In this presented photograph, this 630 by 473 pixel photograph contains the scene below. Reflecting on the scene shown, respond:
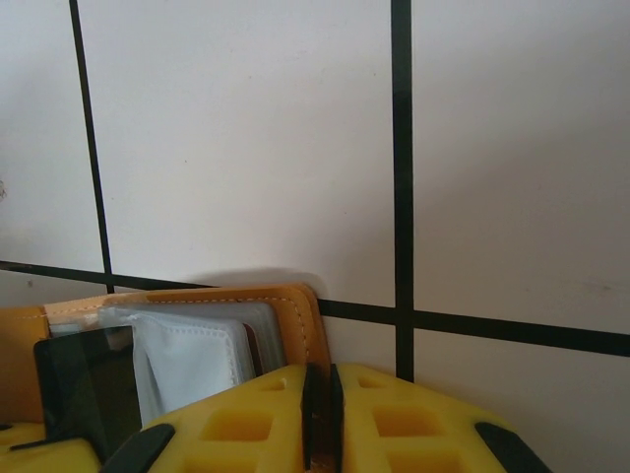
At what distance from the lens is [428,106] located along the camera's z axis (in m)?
0.073

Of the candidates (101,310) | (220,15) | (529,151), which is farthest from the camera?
(101,310)

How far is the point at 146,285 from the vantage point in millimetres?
121

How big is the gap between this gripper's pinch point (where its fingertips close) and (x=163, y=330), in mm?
43

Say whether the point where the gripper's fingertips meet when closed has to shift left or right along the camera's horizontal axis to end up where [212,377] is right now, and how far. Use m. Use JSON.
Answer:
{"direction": "left", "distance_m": 0.026}

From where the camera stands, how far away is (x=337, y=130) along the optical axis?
0.083 metres

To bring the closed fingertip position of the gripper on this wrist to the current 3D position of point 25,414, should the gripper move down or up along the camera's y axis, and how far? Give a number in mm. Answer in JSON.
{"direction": "down", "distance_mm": 29}

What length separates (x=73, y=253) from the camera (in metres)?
0.137

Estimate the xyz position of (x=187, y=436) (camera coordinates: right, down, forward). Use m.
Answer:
(-0.020, 0.031, 0.061)

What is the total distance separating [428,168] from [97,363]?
0.355 ft

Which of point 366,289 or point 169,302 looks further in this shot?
point 169,302

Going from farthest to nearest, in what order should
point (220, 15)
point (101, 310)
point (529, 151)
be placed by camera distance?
point (101, 310) > point (220, 15) > point (529, 151)

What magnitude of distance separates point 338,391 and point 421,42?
0.069 metres

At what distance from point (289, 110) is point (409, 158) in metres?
0.030

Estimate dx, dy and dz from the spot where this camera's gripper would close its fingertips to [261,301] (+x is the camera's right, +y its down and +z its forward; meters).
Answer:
(-0.015, -0.020, 0.002)

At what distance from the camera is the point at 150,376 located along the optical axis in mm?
107

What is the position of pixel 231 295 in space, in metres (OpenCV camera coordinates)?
(-0.021, 0.014, 0.100)

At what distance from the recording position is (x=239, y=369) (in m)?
0.087

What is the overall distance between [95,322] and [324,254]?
0.080m

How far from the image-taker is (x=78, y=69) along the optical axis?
0.120 m

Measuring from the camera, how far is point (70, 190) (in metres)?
0.131

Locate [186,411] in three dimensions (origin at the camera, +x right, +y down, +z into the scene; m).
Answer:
(-0.023, 0.030, 0.068)

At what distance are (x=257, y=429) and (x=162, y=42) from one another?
0.097m

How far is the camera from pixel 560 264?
67mm

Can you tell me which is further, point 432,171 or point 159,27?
point 159,27

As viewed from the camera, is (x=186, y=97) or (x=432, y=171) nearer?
(x=432, y=171)

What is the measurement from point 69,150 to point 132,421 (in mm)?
89
